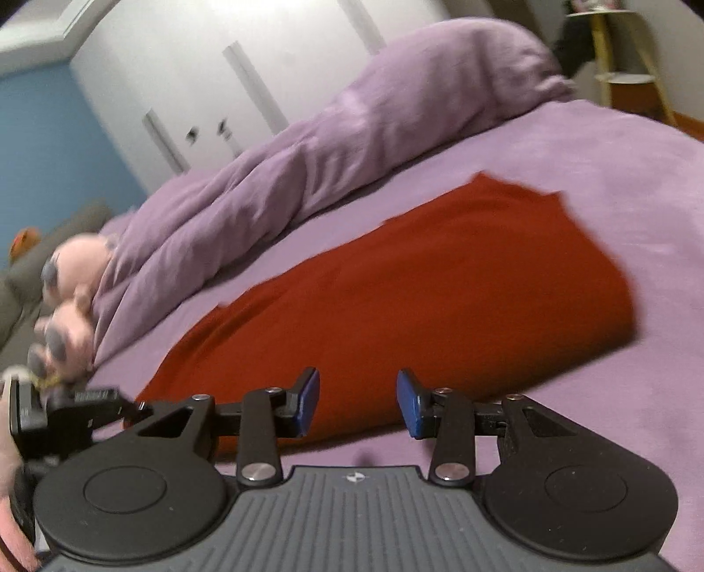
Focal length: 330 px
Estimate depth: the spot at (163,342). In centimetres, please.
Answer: 54.1 cm
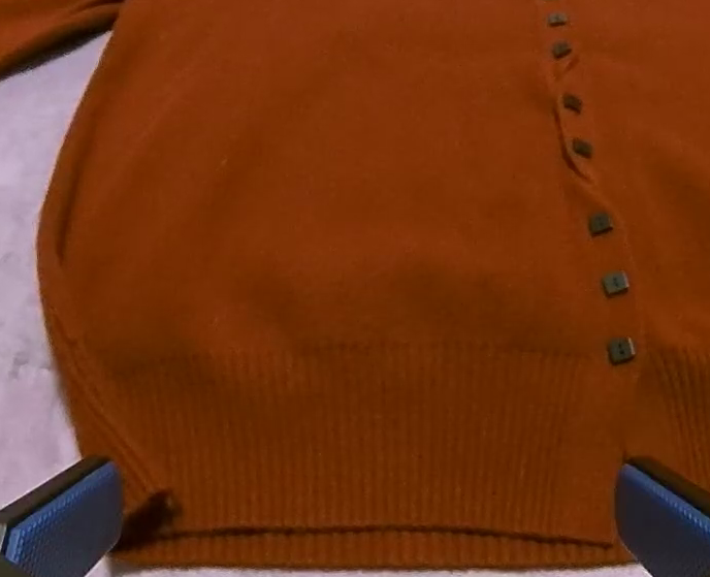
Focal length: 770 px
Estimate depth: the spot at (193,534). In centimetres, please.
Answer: 26.1 cm
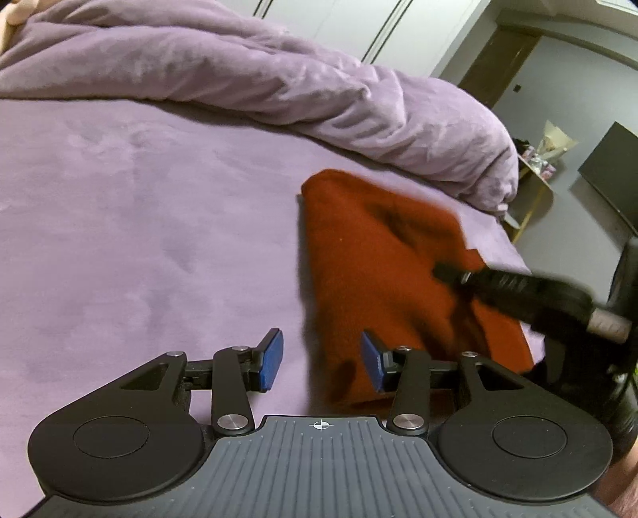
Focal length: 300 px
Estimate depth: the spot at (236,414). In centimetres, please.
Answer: 6.4 cm
